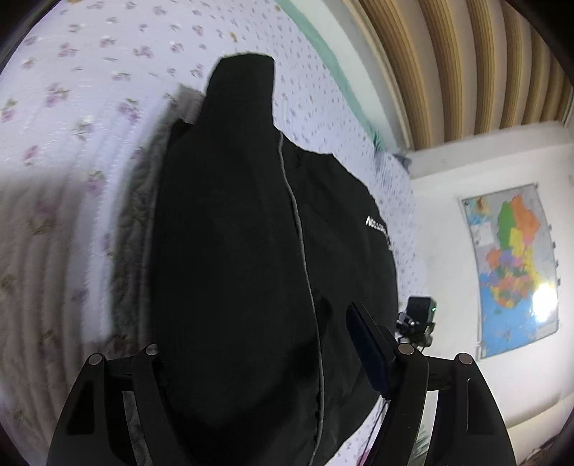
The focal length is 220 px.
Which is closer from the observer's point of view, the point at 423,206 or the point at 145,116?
the point at 145,116

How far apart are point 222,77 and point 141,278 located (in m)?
0.135

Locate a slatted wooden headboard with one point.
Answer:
(466,53)

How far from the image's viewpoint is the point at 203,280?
0.081 meters

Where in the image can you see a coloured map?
(513, 265)

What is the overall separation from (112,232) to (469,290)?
4.447ft

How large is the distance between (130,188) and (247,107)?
8.3cm

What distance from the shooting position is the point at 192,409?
0.062 m

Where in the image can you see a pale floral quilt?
(71, 107)

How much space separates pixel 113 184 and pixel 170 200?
46 millimetres

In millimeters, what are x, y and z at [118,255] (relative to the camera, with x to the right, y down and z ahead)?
(-88, 6, 94)

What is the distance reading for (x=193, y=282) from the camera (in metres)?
0.080

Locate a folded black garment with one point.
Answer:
[229,251]

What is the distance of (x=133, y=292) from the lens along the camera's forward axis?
0.323ft

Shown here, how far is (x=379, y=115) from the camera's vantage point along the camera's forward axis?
81.1cm

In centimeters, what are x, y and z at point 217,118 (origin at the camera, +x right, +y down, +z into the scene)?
(-3.7, -7.0, 10.4)

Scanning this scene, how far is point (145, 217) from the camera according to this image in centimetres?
11.2

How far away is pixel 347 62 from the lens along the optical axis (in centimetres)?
55.0

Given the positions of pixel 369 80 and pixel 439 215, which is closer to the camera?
pixel 369 80

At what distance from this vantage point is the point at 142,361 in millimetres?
63

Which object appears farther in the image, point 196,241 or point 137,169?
point 137,169
